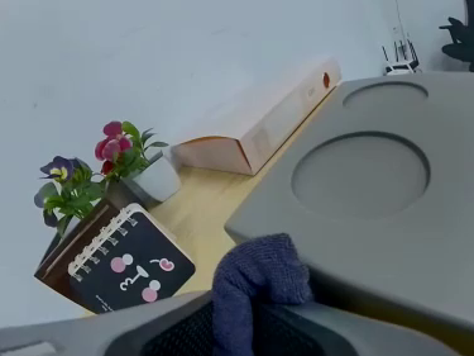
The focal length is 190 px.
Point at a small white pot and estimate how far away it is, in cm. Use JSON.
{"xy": [158, 181], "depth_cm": 30.9}
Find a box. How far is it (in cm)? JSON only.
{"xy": [237, 136], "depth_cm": 20.9}
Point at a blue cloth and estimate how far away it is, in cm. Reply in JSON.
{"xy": [262, 269], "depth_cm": 9.4}
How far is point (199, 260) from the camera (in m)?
0.185
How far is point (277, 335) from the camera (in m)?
0.078
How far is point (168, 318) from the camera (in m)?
0.070
